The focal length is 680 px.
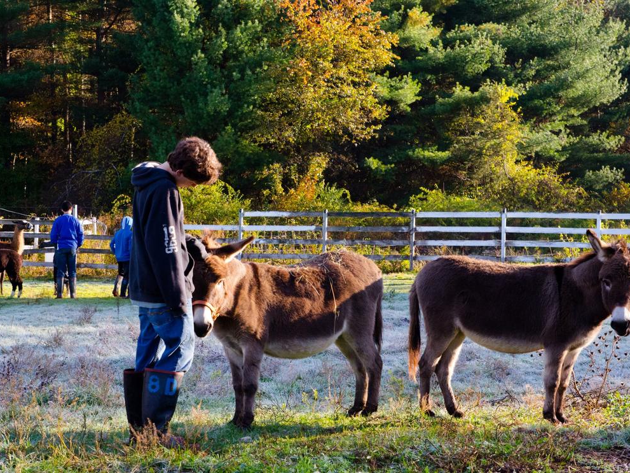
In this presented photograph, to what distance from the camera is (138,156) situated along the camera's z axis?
33162 millimetres

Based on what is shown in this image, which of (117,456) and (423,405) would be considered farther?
(423,405)

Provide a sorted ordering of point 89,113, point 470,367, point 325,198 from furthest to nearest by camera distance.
1. point 89,113
2. point 325,198
3. point 470,367

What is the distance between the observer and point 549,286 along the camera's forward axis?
6.68 m

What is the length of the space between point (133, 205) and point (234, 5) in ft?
86.1

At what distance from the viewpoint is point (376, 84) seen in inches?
1157

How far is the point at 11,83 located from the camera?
31.1 metres

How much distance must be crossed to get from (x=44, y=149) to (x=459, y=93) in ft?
70.5

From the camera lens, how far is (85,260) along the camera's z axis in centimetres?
2047

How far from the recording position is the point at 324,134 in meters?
30.5

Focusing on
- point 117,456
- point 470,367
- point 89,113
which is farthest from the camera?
point 89,113

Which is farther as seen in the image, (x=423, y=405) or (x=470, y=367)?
(x=470, y=367)

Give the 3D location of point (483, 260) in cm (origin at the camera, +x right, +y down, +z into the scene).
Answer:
(176, 25, 721)

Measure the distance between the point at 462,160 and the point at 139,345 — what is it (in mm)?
27238

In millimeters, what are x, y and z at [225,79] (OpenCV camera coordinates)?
(-3744, -6531, 28531)

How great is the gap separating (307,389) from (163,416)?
3306mm

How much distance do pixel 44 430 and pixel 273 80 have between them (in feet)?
79.0

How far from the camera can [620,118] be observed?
3554 centimetres

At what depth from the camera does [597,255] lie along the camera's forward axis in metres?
6.49

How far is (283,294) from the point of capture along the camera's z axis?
255 inches

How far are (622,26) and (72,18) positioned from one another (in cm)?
2870

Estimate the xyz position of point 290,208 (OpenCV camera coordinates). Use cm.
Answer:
(-99, -112, 2735)
